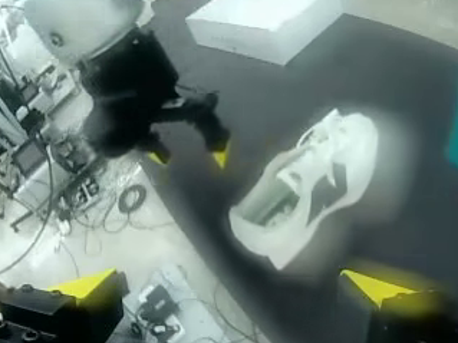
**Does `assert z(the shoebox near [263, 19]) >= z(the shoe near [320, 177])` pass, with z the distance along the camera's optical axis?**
Yes

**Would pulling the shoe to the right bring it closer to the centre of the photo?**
No

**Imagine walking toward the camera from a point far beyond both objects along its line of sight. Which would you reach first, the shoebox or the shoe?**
The shoebox

